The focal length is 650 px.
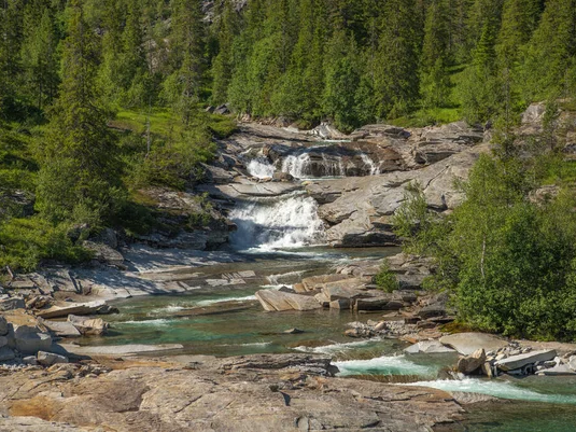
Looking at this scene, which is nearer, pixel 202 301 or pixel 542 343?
pixel 542 343

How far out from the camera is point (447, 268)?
35.7 meters

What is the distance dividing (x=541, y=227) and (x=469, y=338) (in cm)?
729

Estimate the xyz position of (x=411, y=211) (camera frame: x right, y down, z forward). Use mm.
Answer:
(7822, -272, 40814)

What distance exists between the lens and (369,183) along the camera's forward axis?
215 ft

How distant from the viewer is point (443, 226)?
38.0 metres

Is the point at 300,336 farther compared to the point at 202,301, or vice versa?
the point at 202,301

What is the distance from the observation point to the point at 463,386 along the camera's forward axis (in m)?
24.0

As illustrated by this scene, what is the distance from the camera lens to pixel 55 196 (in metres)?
51.4

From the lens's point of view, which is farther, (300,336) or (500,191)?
(500,191)

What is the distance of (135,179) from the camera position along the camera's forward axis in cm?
6431

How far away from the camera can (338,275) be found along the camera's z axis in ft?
142

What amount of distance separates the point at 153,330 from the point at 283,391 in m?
14.2

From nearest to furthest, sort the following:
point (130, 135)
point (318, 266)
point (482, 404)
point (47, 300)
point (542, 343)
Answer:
1. point (482, 404)
2. point (542, 343)
3. point (47, 300)
4. point (318, 266)
5. point (130, 135)

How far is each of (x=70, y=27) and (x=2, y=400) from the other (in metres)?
50.1

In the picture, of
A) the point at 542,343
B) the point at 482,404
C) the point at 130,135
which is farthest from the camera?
the point at 130,135

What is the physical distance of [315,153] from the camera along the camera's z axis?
79953 mm

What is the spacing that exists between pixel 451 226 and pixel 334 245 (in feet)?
75.7

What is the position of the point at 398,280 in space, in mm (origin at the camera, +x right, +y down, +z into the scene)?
(6705, 3906, 39060)

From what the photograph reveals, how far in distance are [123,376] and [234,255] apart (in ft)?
115

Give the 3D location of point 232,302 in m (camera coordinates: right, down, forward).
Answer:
(-3.42, 5.27, 39.45)

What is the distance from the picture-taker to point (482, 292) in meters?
31.0

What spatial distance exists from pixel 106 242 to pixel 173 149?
81.5 ft
